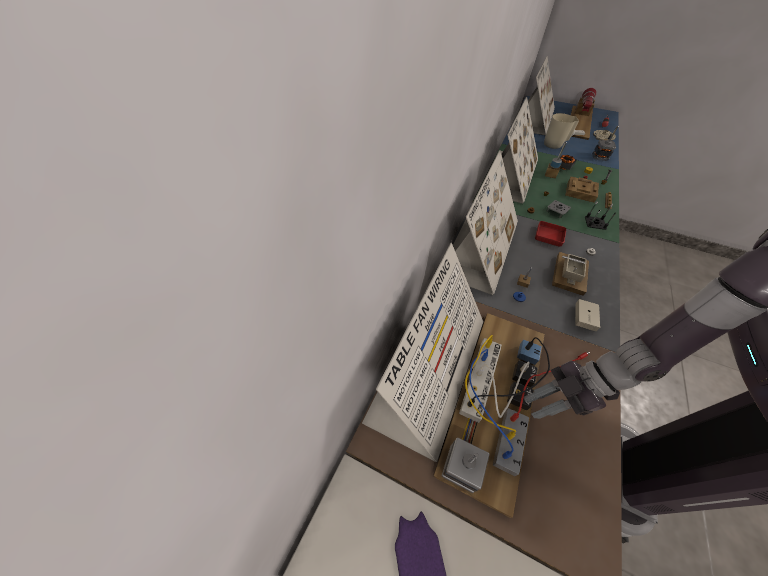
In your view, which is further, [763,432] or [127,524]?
[763,432]

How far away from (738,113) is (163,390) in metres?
2.878

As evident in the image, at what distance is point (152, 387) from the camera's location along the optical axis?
18.8 cm

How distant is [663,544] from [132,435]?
189.9 centimetres

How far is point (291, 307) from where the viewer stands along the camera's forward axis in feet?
0.994

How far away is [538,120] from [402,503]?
6.585 feet

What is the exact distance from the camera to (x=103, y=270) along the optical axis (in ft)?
0.463

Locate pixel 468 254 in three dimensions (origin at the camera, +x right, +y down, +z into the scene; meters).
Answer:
(0.286, -0.113, 1.046)

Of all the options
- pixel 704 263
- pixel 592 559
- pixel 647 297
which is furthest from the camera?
pixel 704 263

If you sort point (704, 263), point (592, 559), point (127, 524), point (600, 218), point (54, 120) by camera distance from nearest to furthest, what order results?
point (54, 120) < point (127, 524) < point (592, 559) < point (600, 218) < point (704, 263)

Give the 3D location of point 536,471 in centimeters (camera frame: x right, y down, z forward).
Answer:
(34.3, 41.2, 69.6)

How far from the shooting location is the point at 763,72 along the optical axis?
1.627m

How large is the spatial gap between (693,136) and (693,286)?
967mm

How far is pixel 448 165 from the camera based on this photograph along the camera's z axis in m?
0.727

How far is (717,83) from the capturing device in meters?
1.724

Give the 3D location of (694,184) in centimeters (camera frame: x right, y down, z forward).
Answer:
(208.8, -69.6, 208.2)

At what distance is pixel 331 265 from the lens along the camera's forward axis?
35.1 cm

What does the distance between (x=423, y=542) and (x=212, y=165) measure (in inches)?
29.16

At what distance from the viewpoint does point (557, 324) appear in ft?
3.103

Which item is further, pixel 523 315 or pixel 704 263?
pixel 704 263

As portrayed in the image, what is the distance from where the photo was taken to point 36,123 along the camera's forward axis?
0.106m

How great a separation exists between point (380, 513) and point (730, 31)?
268.5 centimetres

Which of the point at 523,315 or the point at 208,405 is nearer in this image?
the point at 208,405
